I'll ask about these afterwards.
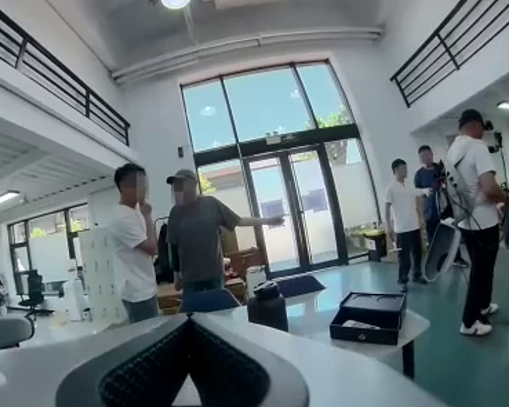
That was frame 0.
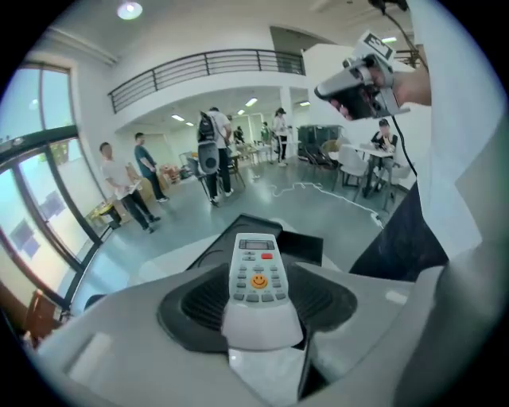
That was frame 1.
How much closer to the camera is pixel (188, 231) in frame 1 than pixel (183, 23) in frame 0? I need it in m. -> 2.15
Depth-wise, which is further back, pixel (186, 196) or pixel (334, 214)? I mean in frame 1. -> pixel (186, 196)
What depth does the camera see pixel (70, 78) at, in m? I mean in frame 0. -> 1.95
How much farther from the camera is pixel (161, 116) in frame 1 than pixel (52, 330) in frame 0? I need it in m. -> 0.60
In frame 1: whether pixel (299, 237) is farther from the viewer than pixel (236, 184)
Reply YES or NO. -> NO
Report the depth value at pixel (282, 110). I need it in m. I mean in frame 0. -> 4.34
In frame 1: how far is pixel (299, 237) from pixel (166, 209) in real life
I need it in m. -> 2.78
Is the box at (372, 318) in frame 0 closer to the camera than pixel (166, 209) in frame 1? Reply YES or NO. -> YES
